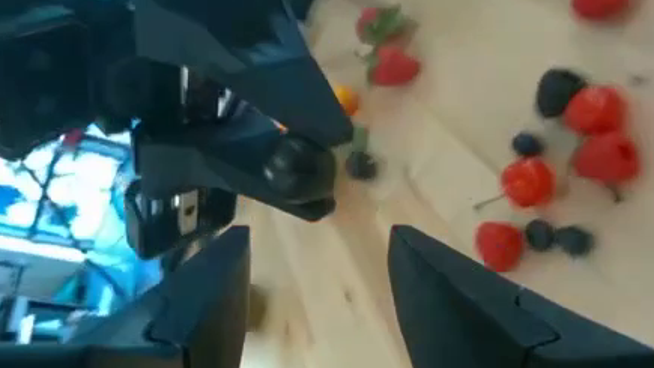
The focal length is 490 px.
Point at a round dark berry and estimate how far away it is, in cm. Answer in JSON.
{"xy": [361, 165], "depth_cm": 37.3}
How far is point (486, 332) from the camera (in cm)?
6.6
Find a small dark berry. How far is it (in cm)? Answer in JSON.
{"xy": [575, 239], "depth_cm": 21.9}
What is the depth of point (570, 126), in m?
0.25
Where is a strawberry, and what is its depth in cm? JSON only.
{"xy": [394, 69], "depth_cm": 36.3}
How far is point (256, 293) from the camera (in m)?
0.51
